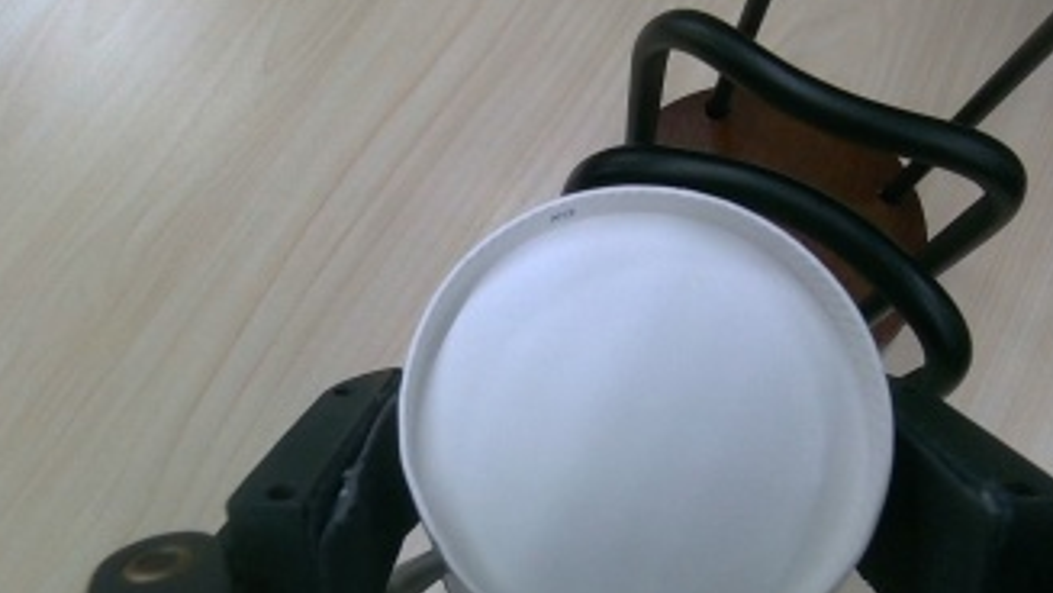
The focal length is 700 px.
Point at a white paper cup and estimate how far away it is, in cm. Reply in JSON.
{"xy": [648, 407], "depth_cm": 7.5}
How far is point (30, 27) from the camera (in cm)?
25.9
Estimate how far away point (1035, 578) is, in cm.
6.7
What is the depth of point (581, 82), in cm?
25.1
